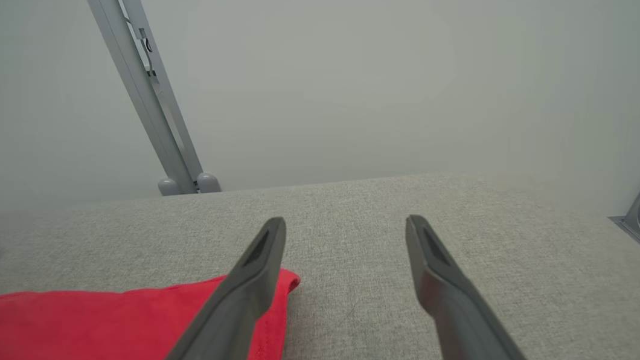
Prompt: For pixel (315, 9) and pixel (499, 229), whose distance to the camera is larger?
A. pixel (499, 229)
B. pixel (315, 9)
Response: B

Prompt: How far off is pixel (46, 315) from whoever took this picture?
A. 30.2 cm
B. 50.9 cm
C. 17.9 cm
Response: C

Prompt: Nearer to camera: pixel (441, 281), or pixel (322, 257)?
A. pixel (322, 257)
B. pixel (441, 281)
Response: B

Prompt: Which is farther from the spot the photo was taken from, pixel (81, 218) or pixel (617, 291)?
A. pixel (81, 218)
B. pixel (617, 291)
Response: A

